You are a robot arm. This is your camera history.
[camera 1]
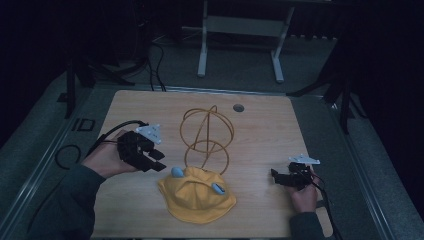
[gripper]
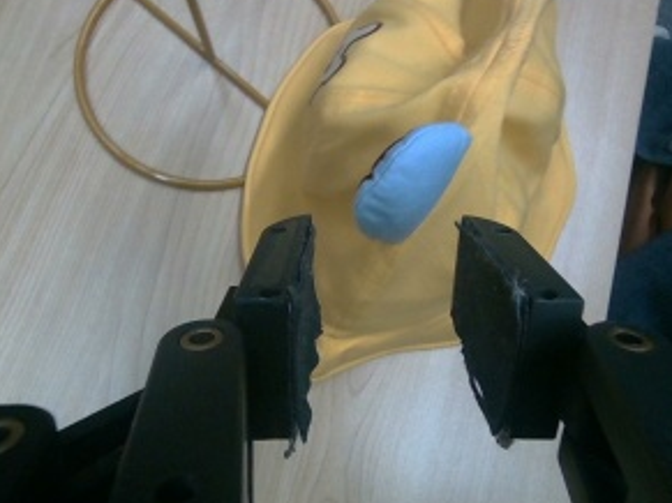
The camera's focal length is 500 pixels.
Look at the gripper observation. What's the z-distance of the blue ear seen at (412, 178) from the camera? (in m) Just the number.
0.142
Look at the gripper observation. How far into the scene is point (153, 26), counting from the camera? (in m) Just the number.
0.303
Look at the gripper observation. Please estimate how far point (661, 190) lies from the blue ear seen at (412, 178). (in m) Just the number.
0.278
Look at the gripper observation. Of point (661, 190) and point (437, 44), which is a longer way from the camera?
point (661, 190)
